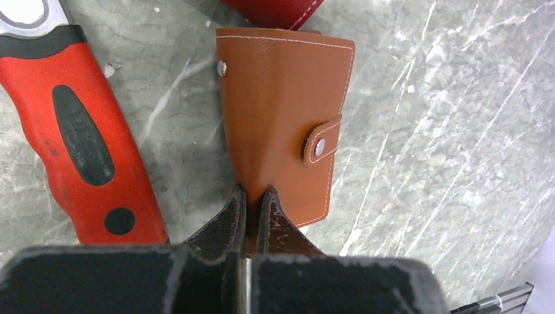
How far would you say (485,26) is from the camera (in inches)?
10.21

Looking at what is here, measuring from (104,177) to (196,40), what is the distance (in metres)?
0.07

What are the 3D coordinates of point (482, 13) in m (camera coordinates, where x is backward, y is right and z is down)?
(-0.252, 0.171, -0.120)

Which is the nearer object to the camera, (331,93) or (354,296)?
(354,296)

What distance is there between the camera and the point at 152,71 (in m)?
0.13

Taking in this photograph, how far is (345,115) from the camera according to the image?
0.670 ft

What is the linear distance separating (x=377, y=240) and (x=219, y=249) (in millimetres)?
231

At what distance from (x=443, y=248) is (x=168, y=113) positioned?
1.150 feet

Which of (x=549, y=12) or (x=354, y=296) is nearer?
(x=354, y=296)

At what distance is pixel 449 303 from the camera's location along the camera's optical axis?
42.3 cm

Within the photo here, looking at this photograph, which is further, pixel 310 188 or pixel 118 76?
pixel 310 188

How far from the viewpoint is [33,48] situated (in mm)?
98

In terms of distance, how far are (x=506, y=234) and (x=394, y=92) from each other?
1.276 feet

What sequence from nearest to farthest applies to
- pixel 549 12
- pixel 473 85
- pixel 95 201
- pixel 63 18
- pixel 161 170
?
pixel 63 18 → pixel 95 201 → pixel 161 170 → pixel 473 85 → pixel 549 12

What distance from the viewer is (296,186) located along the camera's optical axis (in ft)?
0.52

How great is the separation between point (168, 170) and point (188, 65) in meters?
0.05

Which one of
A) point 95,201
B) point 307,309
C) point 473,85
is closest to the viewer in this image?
point 307,309

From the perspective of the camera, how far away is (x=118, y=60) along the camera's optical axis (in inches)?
4.91

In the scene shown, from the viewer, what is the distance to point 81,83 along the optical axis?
108 millimetres

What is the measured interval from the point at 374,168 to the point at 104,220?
18.9 centimetres

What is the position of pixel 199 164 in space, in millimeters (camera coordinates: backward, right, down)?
(-159, -42, 4)

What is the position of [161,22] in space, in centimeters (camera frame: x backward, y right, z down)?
(-12.9, -5.0, -5.8)

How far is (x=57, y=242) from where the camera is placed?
0.441 ft
